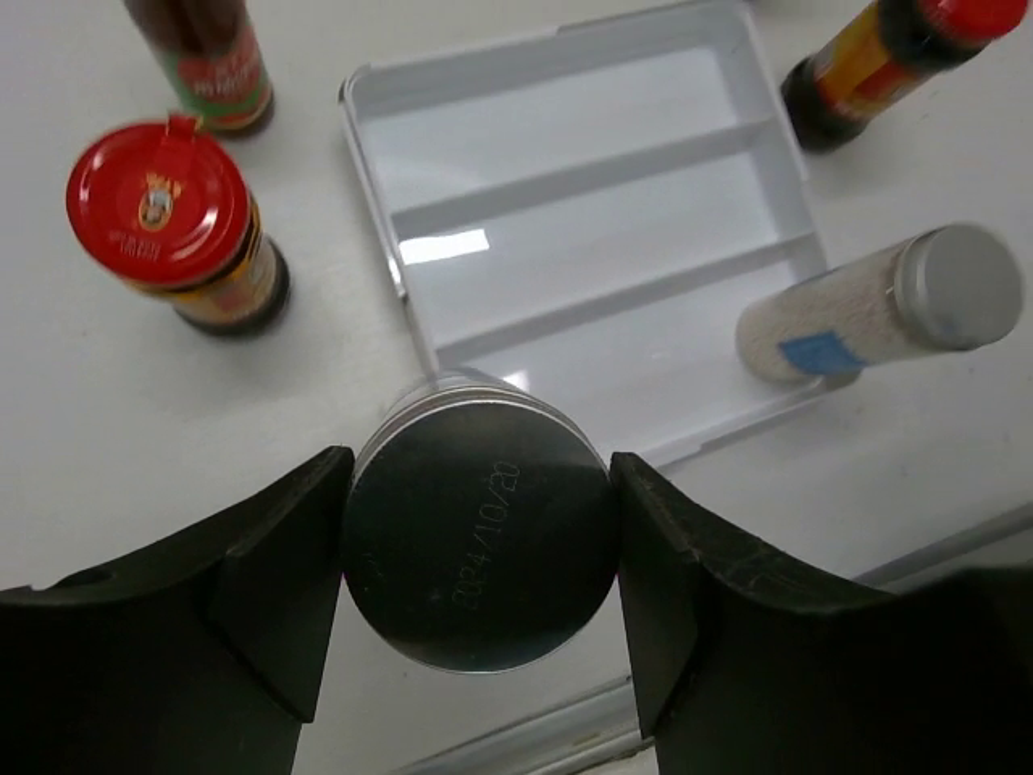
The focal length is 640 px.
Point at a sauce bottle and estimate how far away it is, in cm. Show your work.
Location: (210, 58)
Endpoints: (164, 72), (256, 41)
Span in the image = sqrt((256 - 164)^2 + (72 - 41)^2) = 97 px
Actual span ≈ 4.8 cm
Distance = focal length * actual span / span in the image = 640 * 4.8 / 97 = 31.7 cm
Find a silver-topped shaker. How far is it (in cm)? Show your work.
Location: (481, 565)
Endpoints: (349, 495), (617, 562)
Span in the image = sqrt((617 - 349)^2 + (562 - 495)^2) = 276 px
Actual span ≈ 5.5 cm
Distance = focal length * actual span / span in the image = 640 * 5.5 / 276 = 12.8 cm
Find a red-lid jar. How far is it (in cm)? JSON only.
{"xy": [170, 218], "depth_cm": 24.3}
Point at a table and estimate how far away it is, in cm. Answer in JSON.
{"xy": [97, 436], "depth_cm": 35.3}
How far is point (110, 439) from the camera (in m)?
0.35
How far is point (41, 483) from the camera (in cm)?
34.5
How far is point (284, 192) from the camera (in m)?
0.39
